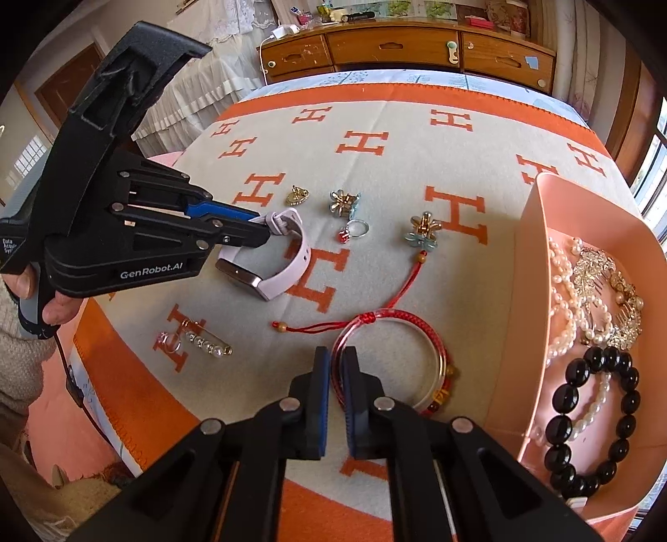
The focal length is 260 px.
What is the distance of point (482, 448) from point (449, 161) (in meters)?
0.209

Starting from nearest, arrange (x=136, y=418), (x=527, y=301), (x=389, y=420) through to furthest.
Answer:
(x=389, y=420) → (x=527, y=301) → (x=136, y=418)

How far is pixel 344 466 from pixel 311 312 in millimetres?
90

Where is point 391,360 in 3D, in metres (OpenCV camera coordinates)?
(0.030, 0.038, 0.126)

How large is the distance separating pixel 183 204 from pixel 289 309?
10.2 centimetres

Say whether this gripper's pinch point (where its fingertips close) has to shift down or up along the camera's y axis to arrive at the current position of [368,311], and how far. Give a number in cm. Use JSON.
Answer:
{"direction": "up", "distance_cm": 2.3}

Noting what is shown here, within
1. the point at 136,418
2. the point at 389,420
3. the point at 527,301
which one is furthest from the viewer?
the point at 136,418

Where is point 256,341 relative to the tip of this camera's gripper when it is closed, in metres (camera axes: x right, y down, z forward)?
(-0.049, -0.003, 0.021)

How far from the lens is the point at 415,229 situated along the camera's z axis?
6.21 inches

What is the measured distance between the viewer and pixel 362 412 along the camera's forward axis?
2.88 inches

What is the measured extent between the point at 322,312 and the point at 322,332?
12 millimetres

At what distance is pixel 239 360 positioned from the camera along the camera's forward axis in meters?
0.147

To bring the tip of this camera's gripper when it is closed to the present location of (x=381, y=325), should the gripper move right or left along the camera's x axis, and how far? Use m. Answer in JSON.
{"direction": "right", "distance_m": 0.024}

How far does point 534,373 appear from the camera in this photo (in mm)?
68

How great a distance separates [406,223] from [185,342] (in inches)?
7.09

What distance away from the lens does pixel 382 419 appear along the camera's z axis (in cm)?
7.0

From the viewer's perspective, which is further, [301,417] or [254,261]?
[254,261]

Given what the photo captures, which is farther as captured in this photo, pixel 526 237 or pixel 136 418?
pixel 136 418

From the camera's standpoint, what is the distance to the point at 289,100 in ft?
1.084

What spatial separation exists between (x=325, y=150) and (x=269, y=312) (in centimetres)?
16.9

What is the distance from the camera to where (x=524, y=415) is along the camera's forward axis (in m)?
0.063

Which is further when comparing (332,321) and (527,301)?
(332,321)

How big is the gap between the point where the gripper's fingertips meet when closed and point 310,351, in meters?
0.018

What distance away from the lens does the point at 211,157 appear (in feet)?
0.967

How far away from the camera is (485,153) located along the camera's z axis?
17.9 cm

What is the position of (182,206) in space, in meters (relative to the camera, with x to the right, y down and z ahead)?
(-0.102, -0.054, 0.144)

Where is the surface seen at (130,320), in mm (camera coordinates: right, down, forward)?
(-204, 34, 194)
